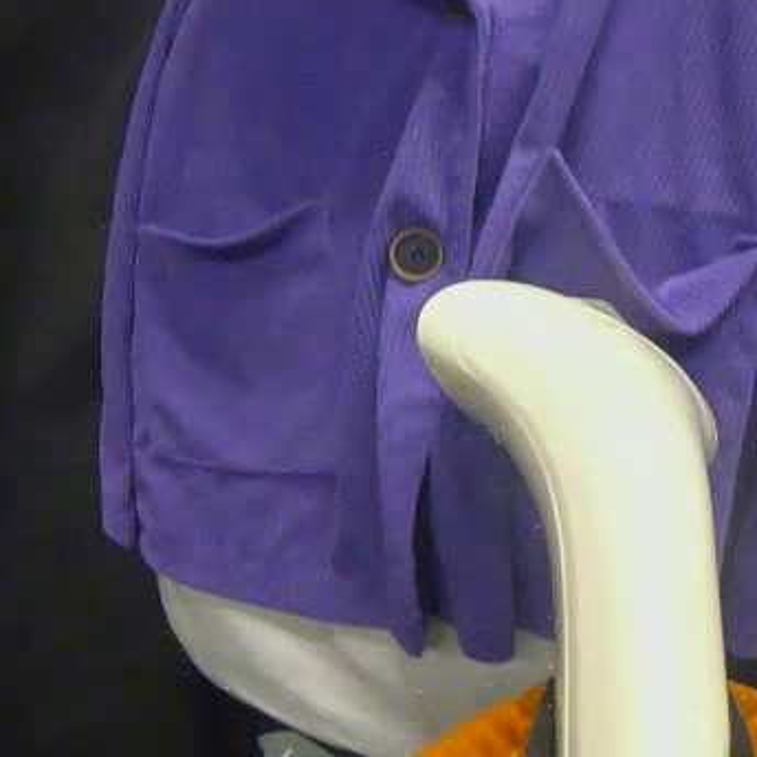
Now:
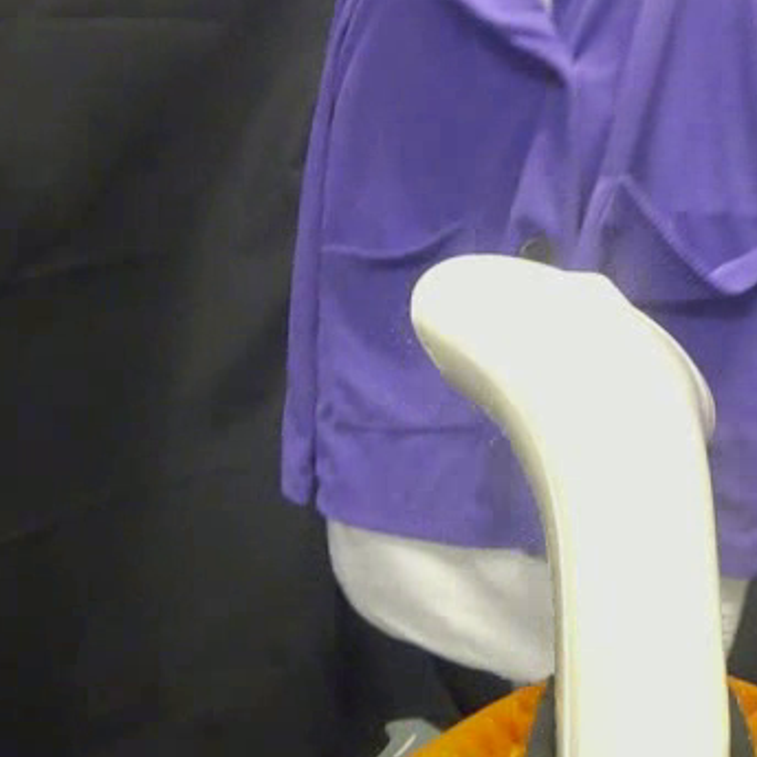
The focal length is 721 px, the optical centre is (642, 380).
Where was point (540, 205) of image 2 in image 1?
[422, 183]
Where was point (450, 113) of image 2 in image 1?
[313, 55]
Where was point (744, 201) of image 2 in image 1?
[708, 193]
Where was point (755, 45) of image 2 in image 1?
out of view
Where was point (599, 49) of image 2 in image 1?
out of view
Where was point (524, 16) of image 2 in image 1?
out of view
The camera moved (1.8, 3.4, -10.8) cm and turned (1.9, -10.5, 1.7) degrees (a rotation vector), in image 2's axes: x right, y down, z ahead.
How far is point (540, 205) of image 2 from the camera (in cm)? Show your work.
In image 1: (422, 183)
Lens distortion: too large to triangulate
Depth by eye ≈ 39.1 cm
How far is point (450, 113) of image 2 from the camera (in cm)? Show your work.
In image 1: (313, 55)
Lens distortion: too large to triangulate
Depth by eye ≈ 41.5 cm
